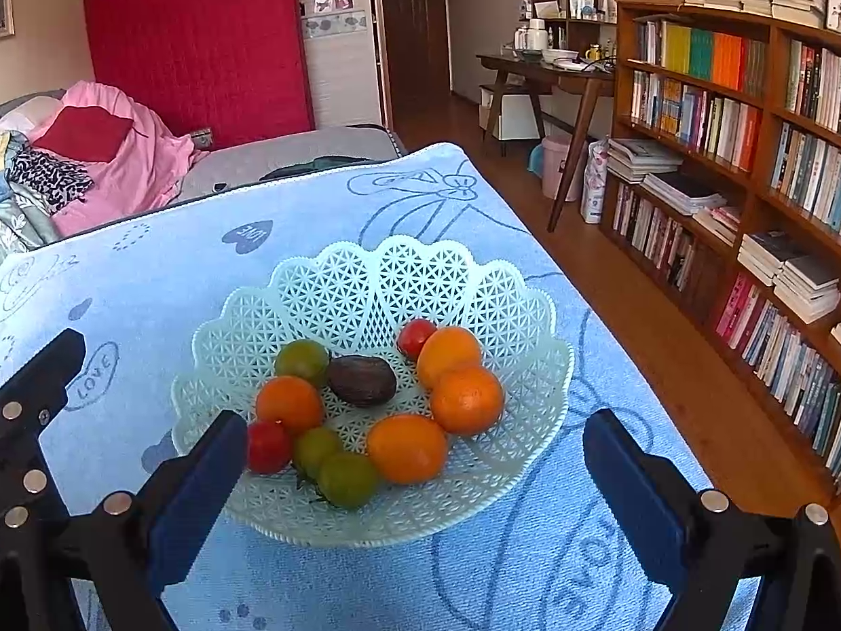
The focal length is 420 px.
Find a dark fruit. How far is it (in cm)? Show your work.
Location: (362, 381)
Edge pixels: (327, 381), (396, 381)
Apparent span = 396 − 327 = 69 px
True span ≈ 4.0 cm
Distance = focal length × true span ÷ apparent span = 420 × 4.0 ÷ 69 = 24.3 cm
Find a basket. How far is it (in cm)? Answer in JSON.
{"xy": [350, 298], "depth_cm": 30.1}
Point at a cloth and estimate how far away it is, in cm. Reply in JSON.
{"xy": [505, 620], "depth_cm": 14.3}
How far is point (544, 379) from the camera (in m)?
0.209
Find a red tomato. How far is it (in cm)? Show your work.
Location: (410, 341)
Edge pixels: (403, 353), (425, 318)
Apparent span = √((425 − 403)² + (353 − 318)²) = 41 px
True span ≈ 2.7 cm
Distance = focal length × true span ÷ apparent span = 420 × 2.7 ÷ 41 = 27.7 cm
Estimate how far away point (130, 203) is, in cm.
132.0
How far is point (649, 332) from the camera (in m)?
1.284
